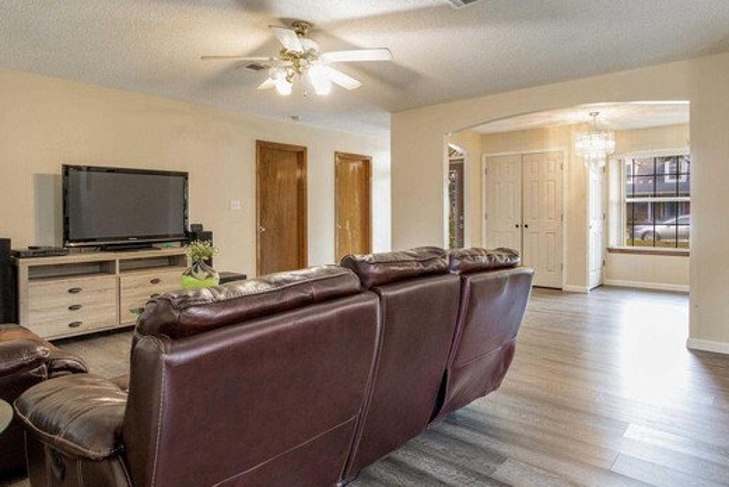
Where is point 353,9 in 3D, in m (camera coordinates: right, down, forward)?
(-0.07, -1.44, 2.80)

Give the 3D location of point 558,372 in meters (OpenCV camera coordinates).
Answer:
(1.36, 0.90, 3.31)

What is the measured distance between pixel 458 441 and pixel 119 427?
64.3 inches

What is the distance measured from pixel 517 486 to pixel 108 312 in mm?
3748

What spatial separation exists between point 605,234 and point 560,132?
183cm

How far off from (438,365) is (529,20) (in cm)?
230

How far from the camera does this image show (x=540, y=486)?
197 cm

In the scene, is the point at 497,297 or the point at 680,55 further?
the point at 680,55

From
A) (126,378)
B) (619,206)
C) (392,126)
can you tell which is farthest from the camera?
(619,206)

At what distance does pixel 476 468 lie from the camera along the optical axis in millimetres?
2109

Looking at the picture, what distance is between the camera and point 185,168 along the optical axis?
17.1 ft

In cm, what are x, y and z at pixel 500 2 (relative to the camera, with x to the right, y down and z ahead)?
(81, -144, 272)

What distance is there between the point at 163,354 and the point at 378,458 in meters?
1.29

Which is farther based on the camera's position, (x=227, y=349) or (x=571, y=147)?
(x=571, y=147)

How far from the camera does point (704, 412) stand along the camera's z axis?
2.68 m

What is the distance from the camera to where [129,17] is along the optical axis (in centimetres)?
291

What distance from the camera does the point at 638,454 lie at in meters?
2.23

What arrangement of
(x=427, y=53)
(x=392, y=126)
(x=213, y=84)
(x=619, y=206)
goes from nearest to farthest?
(x=427, y=53) → (x=213, y=84) → (x=392, y=126) → (x=619, y=206)

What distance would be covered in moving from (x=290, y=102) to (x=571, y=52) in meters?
2.95

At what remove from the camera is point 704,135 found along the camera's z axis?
378 cm

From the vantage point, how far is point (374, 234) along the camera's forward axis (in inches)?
305

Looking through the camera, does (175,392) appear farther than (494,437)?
No

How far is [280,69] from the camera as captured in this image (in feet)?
10.5
